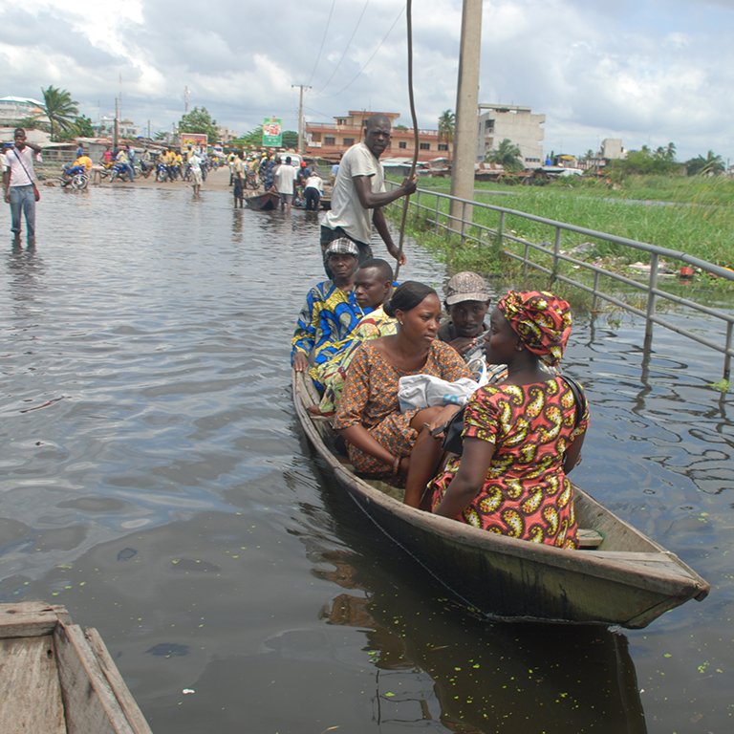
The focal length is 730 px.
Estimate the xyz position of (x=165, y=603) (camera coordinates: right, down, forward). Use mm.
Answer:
(-871, 1024, 3154)

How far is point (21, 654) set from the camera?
7.02 ft

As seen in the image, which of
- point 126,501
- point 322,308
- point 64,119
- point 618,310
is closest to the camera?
point 126,501

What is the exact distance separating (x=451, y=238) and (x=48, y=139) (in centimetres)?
4882

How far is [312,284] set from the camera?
11289 millimetres

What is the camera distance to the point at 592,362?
7.03m

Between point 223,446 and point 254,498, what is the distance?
804 millimetres

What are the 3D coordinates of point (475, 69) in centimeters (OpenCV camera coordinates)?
(189, -518, 1267)

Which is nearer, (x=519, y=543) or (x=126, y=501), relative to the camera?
(x=519, y=543)

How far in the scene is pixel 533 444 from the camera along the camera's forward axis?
2.69 meters

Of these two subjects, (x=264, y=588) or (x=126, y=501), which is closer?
(x=264, y=588)

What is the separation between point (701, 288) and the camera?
1047 cm

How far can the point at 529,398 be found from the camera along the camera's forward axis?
2.61 meters

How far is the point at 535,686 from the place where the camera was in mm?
2723

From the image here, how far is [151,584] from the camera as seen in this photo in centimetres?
330

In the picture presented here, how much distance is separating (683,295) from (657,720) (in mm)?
8167

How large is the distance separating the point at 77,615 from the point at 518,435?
77.2 inches

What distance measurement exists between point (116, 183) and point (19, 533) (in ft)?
113

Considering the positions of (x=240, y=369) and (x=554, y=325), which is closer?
(x=554, y=325)

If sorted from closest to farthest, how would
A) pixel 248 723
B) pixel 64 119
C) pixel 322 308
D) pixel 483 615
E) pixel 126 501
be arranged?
pixel 248 723 → pixel 483 615 → pixel 126 501 → pixel 322 308 → pixel 64 119

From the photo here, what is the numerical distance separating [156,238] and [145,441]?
11278 mm

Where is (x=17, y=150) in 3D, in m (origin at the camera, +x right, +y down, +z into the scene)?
(-5.79, -3.59, 12.09)

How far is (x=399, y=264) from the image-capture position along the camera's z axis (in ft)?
20.5
